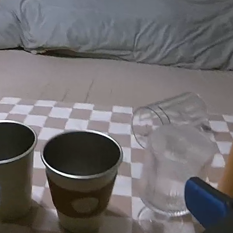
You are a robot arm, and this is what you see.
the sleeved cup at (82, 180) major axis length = 11.7 cm.
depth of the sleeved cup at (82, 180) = 26.8 cm.
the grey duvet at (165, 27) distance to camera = 111.2 cm.
